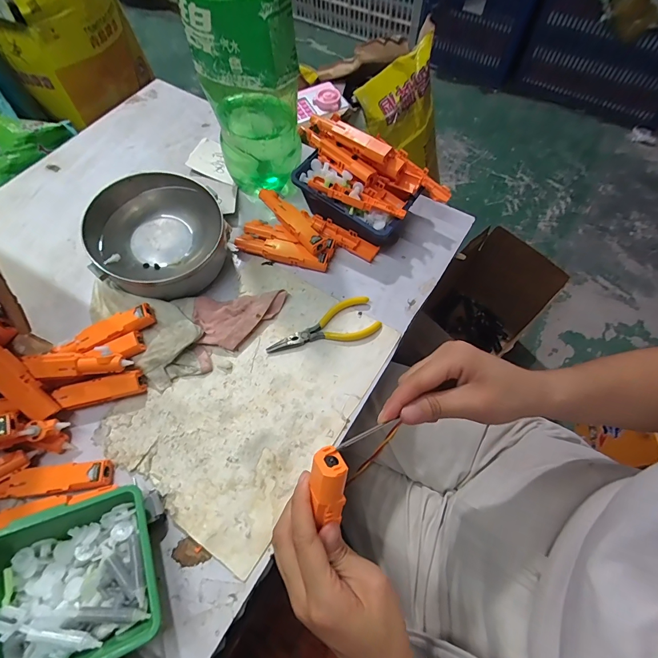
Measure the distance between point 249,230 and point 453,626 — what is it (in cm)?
49.5

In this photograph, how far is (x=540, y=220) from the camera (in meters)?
1.289

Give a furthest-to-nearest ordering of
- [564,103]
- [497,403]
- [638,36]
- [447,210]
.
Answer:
[564,103] → [638,36] → [447,210] → [497,403]

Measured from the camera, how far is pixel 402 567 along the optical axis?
411mm

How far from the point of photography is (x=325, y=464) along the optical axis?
22.6 cm

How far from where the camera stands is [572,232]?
49.65 inches

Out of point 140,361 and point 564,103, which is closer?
point 140,361

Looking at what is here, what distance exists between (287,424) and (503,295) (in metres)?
0.915

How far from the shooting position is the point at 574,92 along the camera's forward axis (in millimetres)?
1438

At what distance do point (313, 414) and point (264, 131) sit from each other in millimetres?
382

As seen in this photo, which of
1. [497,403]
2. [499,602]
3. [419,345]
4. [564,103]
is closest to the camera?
[497,403]

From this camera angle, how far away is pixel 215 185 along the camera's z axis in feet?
1.653

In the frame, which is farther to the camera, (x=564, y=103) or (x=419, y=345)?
(x=564, y=103)

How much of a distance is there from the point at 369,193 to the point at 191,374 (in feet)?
0.958

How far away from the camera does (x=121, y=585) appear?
0.903 ft

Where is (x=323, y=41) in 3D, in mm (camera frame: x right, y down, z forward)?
(-28, -1352, 1678)

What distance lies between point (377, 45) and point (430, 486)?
745 mm

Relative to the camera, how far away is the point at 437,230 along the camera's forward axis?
1.563ft

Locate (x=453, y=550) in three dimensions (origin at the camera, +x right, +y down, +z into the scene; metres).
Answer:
(0.131, 0.234, 0.376)

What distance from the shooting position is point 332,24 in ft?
5.380

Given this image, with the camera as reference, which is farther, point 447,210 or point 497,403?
point 447,210

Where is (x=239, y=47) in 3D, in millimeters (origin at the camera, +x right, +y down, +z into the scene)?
(-83, -261, 331)

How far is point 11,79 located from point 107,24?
0.250 meters
